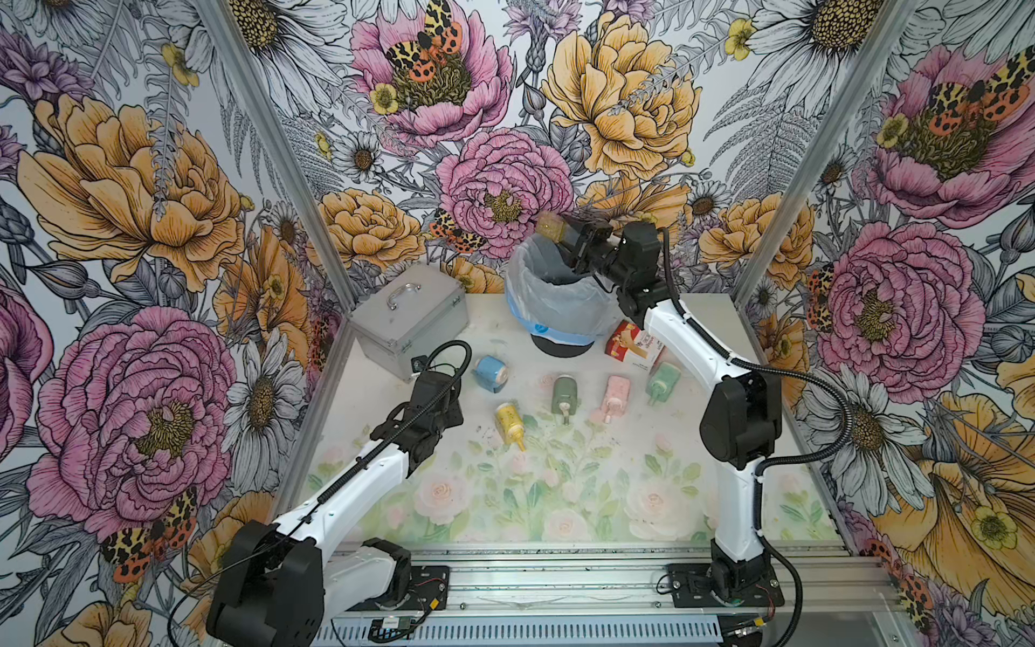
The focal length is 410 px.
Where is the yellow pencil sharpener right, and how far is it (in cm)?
(510, 425), 88.2 cm
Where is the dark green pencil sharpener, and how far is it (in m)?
(565, 401), 0.928 m
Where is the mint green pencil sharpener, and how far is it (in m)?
(661, 384), 0.961 m
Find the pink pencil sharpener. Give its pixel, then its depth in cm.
(614, 403), 93.8 cm
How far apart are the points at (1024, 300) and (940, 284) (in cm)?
11.8
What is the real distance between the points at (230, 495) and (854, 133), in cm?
142.8
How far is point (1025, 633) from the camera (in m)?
0.56
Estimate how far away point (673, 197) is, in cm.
102.7
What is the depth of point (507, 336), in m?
1.14
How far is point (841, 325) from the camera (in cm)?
88.0
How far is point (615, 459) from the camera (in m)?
0.92
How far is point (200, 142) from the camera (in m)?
0.71
